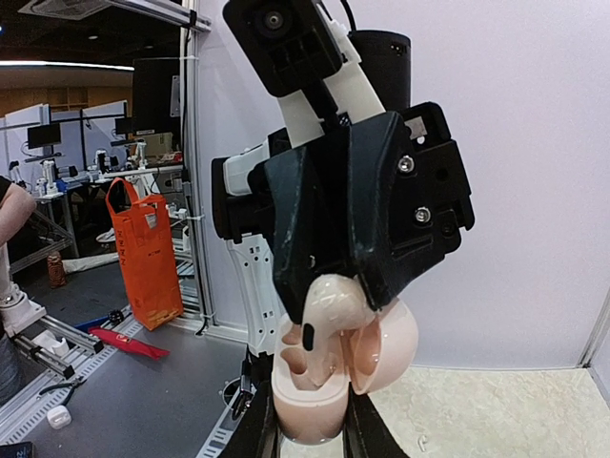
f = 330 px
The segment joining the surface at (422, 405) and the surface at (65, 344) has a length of 85.6 cm.
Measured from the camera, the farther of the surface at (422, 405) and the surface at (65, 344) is the surface at (65, 344).
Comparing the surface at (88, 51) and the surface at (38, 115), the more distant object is the surface at (88, 51).
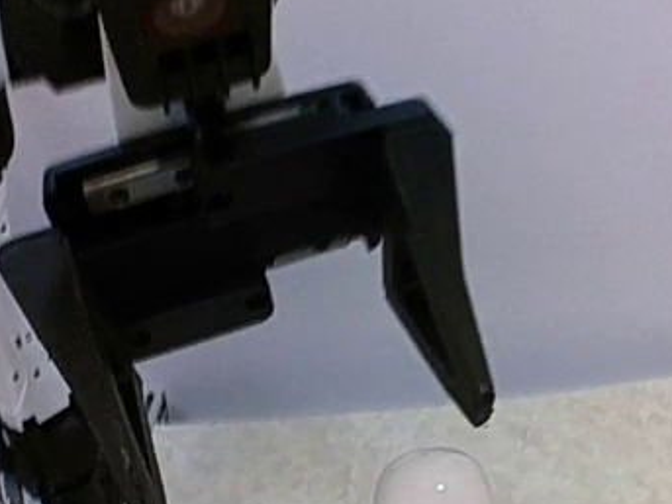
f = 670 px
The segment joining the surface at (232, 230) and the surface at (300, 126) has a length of 3.8 cm.
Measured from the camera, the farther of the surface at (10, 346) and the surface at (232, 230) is the surface at (10, 346).
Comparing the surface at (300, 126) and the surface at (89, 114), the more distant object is the surface at (89, 114).
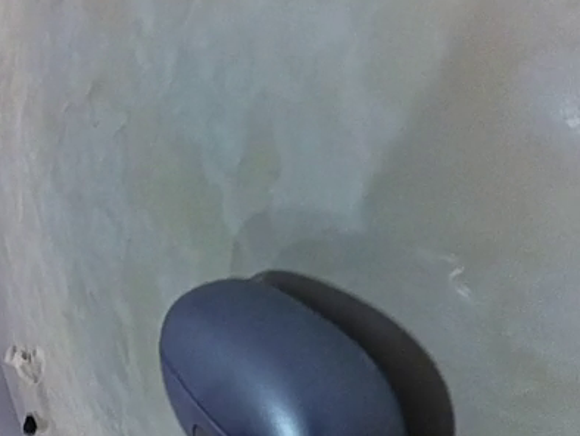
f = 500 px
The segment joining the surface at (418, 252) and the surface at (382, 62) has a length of 3.4 cm.
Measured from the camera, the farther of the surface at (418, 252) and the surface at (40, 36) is the surface at (40, 36).
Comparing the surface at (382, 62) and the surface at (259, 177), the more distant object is the surface at (259, 177).
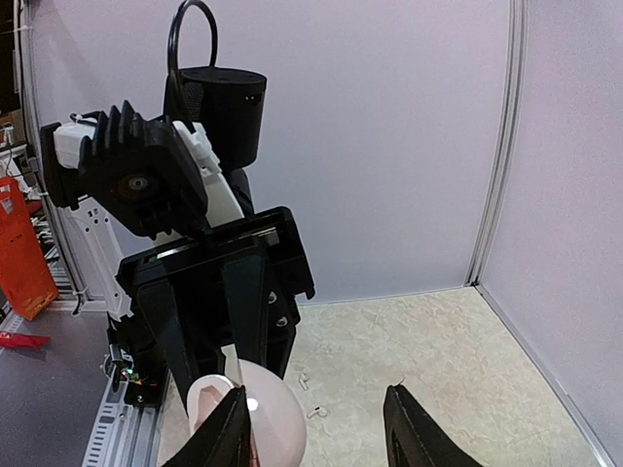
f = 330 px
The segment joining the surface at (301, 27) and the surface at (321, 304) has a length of 57.0 cm.
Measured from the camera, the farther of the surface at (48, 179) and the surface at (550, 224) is the surface at (550, 224).
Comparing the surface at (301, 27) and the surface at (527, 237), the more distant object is the surface at (527, 237).
